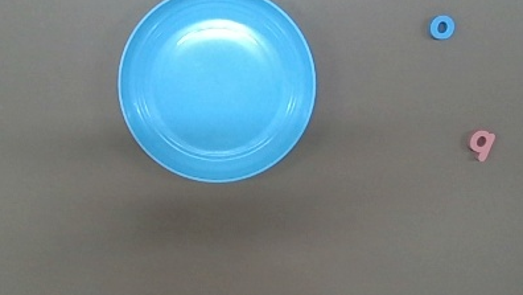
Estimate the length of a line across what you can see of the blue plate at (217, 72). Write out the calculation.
Physical span ~ 19.5 cm
Edges: (119, 84), (314, 84)
Span in the image = 314 - 119 = 195 px
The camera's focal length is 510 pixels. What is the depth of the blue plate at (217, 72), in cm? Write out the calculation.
Depth = focal length * physical span / span in the image = 510 * 19.5 / 195 = 51.0 cm
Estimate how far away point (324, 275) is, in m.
0.577
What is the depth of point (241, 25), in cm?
51.8
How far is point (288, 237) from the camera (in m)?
0.568
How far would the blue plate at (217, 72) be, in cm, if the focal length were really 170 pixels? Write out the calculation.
Depth = focal length * physical span / span in the image = 170 * 19.5 / 195 = 17.0 cm
